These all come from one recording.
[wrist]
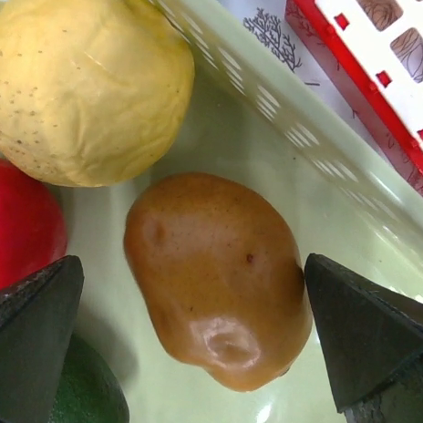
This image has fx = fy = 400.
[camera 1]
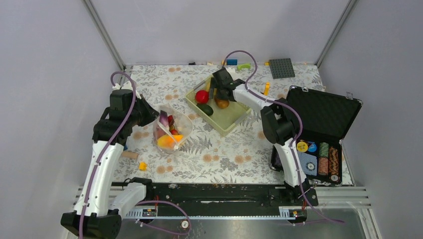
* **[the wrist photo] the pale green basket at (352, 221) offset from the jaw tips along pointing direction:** 2.9 centimetres
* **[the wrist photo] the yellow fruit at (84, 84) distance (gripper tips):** 7.4 centimetres
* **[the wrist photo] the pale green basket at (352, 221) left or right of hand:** Right
